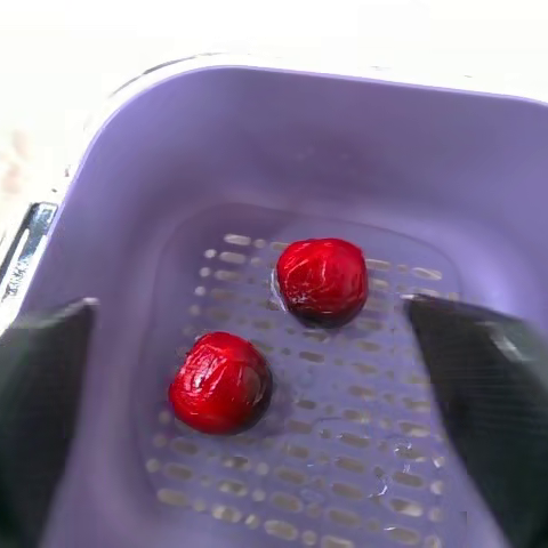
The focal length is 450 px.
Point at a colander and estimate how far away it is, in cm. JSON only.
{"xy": [223, 162], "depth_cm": 15.4}
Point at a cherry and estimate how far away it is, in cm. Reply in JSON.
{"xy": [219, 391], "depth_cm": 13.6}
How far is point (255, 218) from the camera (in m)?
0.172
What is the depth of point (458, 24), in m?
0.216
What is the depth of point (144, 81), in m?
0.128
